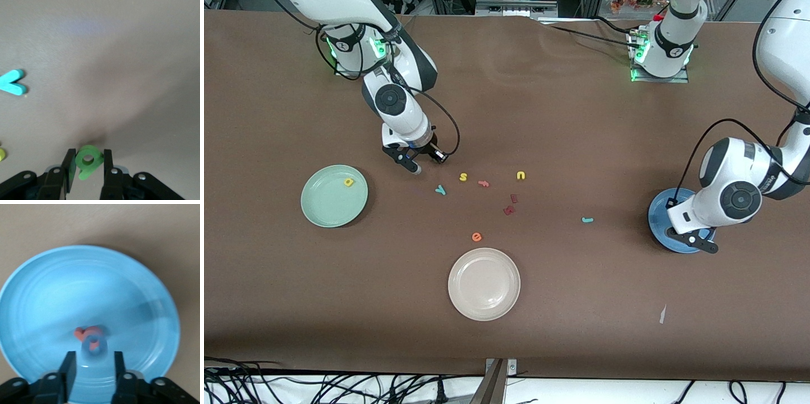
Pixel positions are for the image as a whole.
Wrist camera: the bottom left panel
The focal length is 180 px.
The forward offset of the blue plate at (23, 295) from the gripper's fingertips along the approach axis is 4.1 cm.
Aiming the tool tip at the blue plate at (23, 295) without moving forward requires 7.9 cm left and 5.6 cm up.
